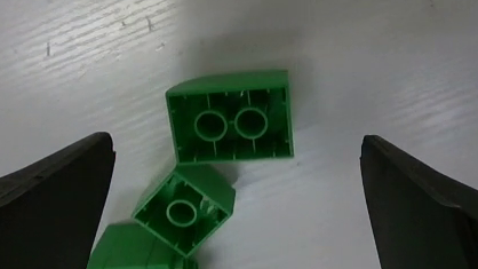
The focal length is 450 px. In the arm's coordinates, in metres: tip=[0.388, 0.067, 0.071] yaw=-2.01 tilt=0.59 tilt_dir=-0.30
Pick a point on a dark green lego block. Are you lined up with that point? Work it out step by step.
Dark green lego block: at (228, 118)
Spot straight below the gripper: (244, 116)
Gap right in the picture ≈ -0.007 m
Gap up in the picture ≈ -0.001 m
Picture right, in the arm's axes = (cos(yaw), sin(yaw)) = (cos(-2.01), sin(-2.01)) = (-0.425, -0.905)
Picture up, in the arm's axes = (-sin(yaw), cos(yaw)) = (0.905, -0.425)
Move = gap right × picture right + gap up × picture up = -0.007 × (-0.425, -0.905) + (-0.001) × (0.905, -0.425) = (0.002, 0.007) m
Goal = tip + move = (0.388, 0.067) + (0.002, 0.007) = (0.390, 0.074) m
Distance to move = √(0.002² + 0.007²) = 0.007 m
Lined up (within 0.02 m)? 0.007 < 0.02, so yes
